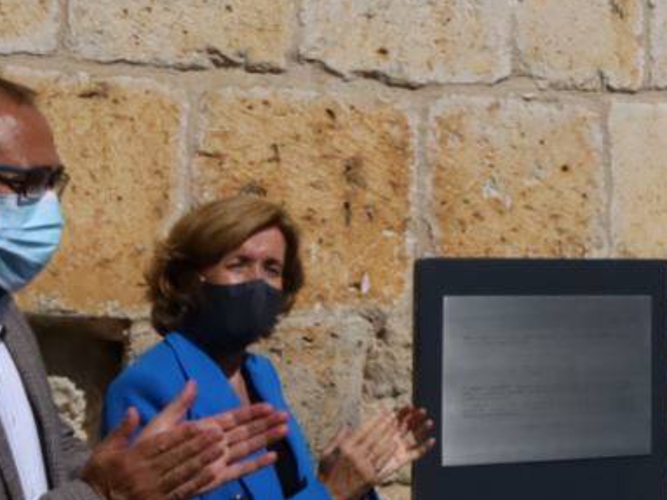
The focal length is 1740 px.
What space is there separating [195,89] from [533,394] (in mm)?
1222

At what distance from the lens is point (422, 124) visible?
442 centimetres

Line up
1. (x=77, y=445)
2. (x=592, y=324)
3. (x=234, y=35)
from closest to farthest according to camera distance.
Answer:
1. (x=77, y=445)
2. (x=592, y=324)
3. (x=234, y=35)

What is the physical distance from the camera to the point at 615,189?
4.63m

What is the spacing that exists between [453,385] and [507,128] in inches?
49.9

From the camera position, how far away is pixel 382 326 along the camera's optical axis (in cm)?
437

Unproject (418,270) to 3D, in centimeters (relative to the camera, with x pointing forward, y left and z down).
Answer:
(337, -17, 4)

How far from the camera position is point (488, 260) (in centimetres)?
342

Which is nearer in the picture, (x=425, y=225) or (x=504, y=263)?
(x=504, y=263)

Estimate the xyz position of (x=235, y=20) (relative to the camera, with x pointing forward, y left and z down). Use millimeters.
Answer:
(4242, 231, -552)

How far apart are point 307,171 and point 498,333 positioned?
994mm

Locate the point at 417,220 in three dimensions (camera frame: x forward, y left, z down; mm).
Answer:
(4418, -212, -75)

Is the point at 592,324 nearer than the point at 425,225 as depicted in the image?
Yes

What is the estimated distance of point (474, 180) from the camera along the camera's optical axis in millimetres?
4473

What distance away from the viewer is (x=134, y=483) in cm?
242

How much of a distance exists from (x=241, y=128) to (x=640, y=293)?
1.12m

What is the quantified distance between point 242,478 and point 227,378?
0.78ft

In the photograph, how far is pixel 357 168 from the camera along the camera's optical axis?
4.36 metres

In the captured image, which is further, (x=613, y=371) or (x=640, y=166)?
(x=640, y=166)

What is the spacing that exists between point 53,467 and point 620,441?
1.35m

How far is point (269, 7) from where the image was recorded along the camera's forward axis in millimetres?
4279

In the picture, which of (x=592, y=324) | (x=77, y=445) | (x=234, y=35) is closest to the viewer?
(x=77, y=445)

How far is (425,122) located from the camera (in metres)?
4.43
